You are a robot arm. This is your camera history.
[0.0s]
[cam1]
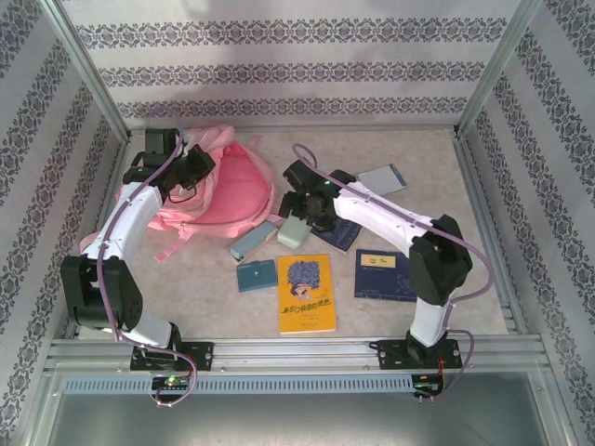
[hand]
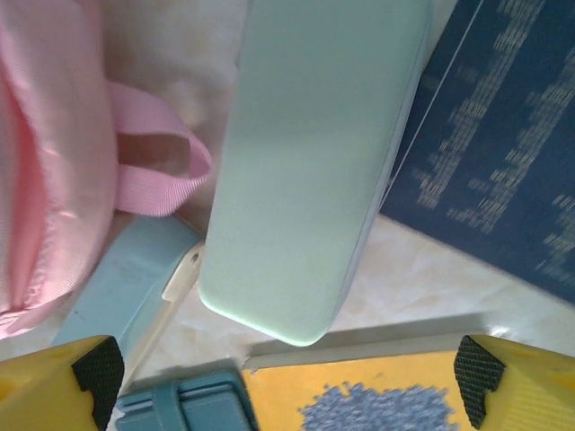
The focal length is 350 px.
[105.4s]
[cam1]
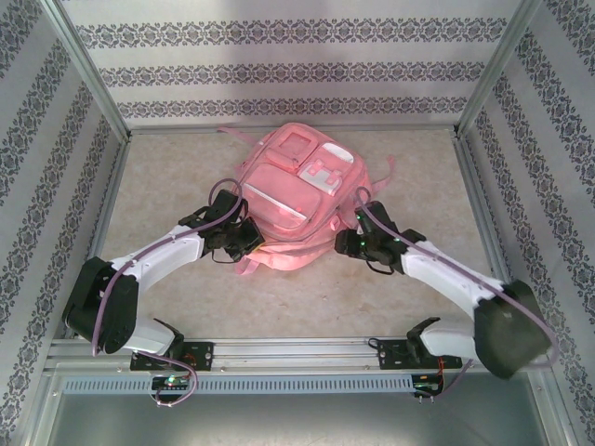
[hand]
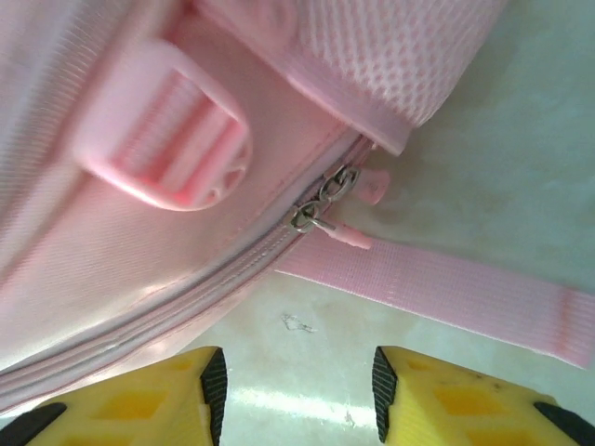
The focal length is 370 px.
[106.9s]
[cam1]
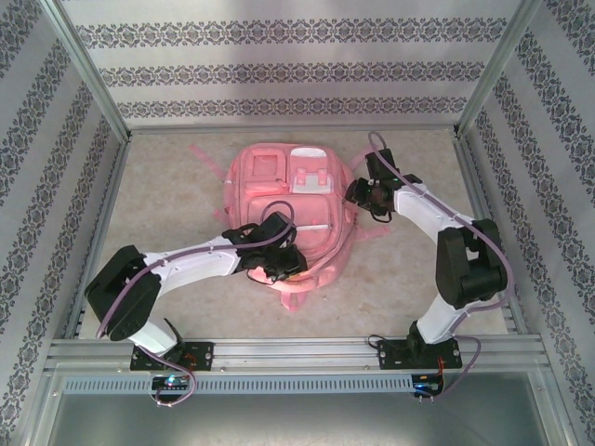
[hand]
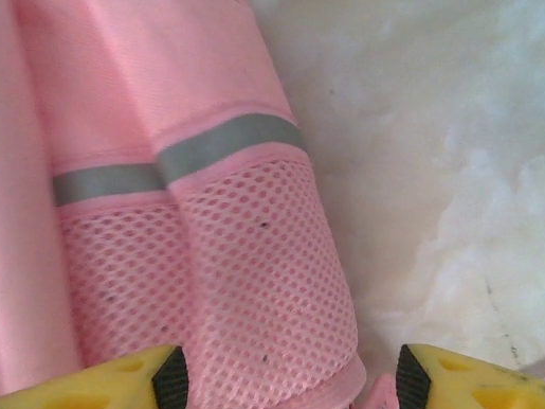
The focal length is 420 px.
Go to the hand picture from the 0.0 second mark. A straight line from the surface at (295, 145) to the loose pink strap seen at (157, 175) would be 7.5 centimeters long.
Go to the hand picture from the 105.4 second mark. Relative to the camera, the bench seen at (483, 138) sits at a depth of 14.2 centimeters.
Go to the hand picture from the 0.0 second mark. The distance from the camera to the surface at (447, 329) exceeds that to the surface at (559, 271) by 2.5 centimeters.
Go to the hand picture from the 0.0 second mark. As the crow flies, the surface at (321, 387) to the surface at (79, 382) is 15.4 centimeters.
